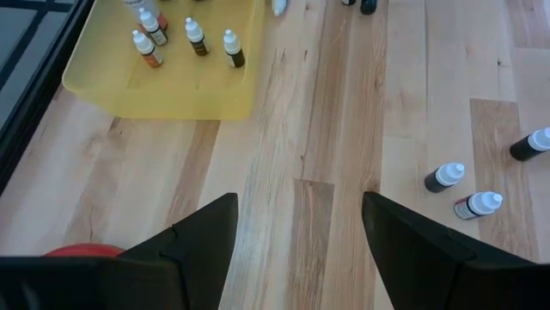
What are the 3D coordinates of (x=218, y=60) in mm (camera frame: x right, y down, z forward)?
(-72, -119, 343)

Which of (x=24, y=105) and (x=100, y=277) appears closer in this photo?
(x=100, y=277)

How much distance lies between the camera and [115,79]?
34.6 centimetres

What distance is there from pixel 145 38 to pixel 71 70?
0.274 feet

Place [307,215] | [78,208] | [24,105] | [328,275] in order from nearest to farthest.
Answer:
[328,275]
[307,215]
[78,208]
[24,105]

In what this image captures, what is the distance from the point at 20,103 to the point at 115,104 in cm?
13.9

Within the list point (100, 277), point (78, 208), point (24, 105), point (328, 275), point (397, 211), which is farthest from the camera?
point (24, 105)

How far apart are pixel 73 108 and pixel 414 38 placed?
16.57 inches

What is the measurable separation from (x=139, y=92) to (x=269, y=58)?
0.15 meters

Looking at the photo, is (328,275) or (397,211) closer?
(397,211)

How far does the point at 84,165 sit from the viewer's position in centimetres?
30.7

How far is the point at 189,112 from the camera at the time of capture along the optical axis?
0.30 metres

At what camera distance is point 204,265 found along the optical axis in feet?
0.24

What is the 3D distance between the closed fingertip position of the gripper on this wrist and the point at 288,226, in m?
0.16

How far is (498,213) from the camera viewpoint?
0.25 metres

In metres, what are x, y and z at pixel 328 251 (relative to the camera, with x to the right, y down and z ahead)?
(0.047, 0.084, 0.251)

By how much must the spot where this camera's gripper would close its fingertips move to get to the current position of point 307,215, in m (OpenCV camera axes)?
(0.019, 0.036, 0.155)

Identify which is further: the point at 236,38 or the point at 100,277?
the point at 236,38

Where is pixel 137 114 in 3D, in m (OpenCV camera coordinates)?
(-0.155, -0.049, 0.310)

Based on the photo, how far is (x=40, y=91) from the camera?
0.34 metres

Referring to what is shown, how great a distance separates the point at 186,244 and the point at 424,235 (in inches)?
2.30

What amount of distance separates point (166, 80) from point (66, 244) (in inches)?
8.12

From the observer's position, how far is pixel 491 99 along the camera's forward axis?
0.952ft

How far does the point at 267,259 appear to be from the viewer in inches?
9.98

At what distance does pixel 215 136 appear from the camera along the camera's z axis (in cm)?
30.5

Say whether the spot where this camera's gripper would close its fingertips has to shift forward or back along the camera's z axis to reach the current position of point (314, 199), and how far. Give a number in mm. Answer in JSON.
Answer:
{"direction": "forward", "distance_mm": 160}

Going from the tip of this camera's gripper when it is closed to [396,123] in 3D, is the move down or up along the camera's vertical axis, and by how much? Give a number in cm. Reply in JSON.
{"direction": "up", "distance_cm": 5.5}
